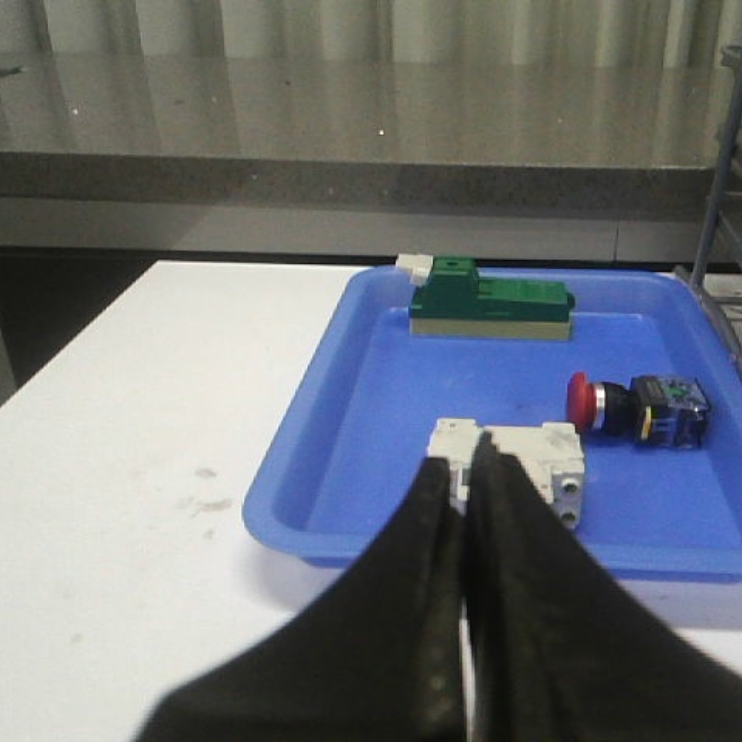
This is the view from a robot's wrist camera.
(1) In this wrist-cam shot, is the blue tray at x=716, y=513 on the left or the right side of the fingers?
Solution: right
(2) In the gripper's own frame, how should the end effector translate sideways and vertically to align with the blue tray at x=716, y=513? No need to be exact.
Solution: 13 centimeters right, 15 centimeters down
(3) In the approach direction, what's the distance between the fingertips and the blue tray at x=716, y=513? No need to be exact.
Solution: 23 centimeters
